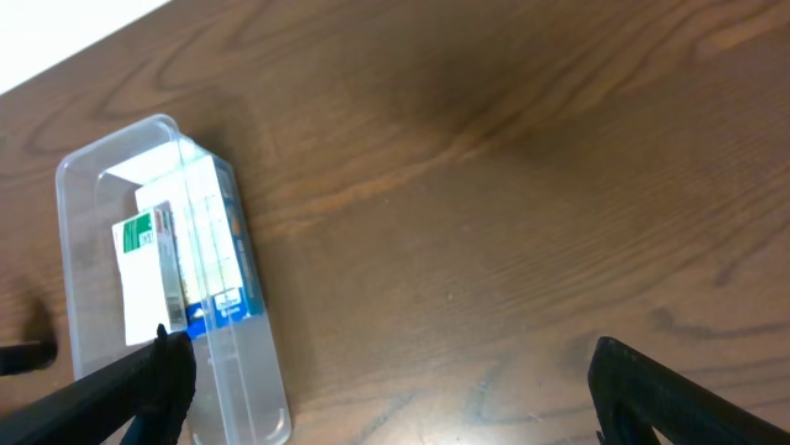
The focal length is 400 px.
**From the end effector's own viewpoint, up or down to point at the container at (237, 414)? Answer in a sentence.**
Seen from the hand camera, aiming at the container at (237, 414) calls for a shift down.

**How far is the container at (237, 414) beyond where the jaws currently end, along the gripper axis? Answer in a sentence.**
The fingertips would come level with the container at (237, 414) after a forward move of 6.5 in.

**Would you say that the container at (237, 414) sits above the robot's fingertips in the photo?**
No.

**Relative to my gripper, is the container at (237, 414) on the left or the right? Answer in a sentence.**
In the photo, the container at (237, 414) is found to the left of the gripper.

